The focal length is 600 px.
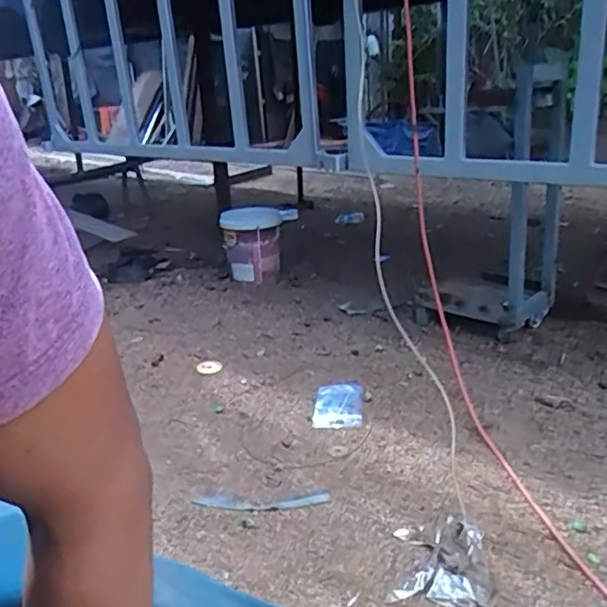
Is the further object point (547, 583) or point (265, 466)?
point (265, 466)

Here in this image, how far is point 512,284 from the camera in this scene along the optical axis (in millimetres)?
2343

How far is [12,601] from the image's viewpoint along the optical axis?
0.413m

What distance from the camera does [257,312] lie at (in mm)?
2550

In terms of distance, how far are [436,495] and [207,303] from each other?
1.532 meters

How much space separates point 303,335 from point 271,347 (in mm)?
148

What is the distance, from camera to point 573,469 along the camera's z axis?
149.5cm

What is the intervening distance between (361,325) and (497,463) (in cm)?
92.1

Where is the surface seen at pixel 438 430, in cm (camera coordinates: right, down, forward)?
(37.1, 34.8, 165.9)

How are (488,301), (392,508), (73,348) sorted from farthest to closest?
1. (488,301)
2. (392,508)
3. (73,348)

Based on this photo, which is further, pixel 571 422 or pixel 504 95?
pixel 504 95

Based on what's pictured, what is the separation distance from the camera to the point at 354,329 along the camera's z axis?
231.9 centimetres

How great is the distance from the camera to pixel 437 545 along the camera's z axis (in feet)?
4.137

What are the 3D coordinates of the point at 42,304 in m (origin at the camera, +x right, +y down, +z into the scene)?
(-0.110, 0.001, 0.256)

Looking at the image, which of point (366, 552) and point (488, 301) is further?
point (488, 301)

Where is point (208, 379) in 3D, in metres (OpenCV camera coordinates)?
(-0.323, 0.259, 2.067)

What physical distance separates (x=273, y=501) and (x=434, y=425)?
51.0 cm

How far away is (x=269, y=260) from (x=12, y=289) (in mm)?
2639

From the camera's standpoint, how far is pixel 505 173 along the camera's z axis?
183.6 centimetres

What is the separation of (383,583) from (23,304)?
1148mm

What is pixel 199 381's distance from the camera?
6.764 feet

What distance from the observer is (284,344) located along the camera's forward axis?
2.273m

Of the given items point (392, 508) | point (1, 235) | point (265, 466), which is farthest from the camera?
point (265, 466)
